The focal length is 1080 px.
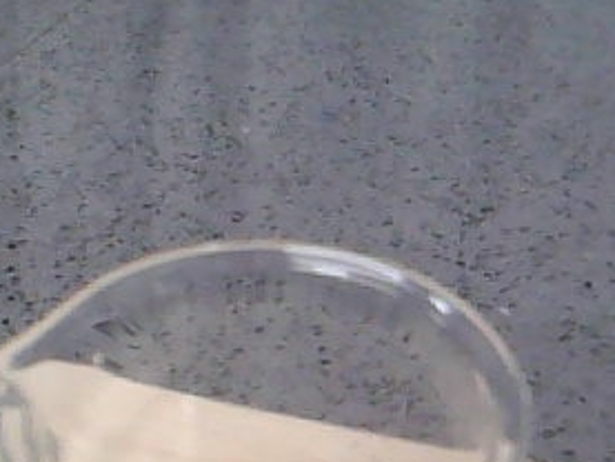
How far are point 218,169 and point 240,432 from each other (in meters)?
0.156

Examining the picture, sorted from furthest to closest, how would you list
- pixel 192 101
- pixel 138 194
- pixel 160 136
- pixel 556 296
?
pixel 192 101 → pixel 160 136 → pixel 138 194 → pixel 556 296

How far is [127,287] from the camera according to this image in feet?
0.365

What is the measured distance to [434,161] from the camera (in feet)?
1.019

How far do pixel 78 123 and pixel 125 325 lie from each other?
222 millimetres

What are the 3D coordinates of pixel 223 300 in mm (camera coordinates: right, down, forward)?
(-9, 8, 119)

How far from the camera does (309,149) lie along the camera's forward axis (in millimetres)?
315

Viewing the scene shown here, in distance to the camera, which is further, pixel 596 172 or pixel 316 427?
pixel 596 172

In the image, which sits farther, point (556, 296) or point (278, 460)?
point (556, 296)

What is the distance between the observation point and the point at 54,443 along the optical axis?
104 mm

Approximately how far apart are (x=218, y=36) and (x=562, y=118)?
12.6cm

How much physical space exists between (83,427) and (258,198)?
18.1 cm

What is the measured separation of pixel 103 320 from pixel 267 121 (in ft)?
0.738

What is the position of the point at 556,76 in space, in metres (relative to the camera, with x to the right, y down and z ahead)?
(0.083, -0.051, 0.366)

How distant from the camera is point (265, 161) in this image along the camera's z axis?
308 mm

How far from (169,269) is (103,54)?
272mm

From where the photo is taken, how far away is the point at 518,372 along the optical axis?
22.3cm

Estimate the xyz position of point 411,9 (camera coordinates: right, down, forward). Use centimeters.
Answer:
(4.0, -8.4, 41.8)

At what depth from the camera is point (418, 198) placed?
0.291 m

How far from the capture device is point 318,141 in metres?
0.320

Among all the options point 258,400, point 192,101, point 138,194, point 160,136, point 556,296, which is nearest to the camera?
point 258,400

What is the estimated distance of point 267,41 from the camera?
1.268 feet

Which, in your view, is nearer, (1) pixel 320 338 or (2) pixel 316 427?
(2) pixel 316 427
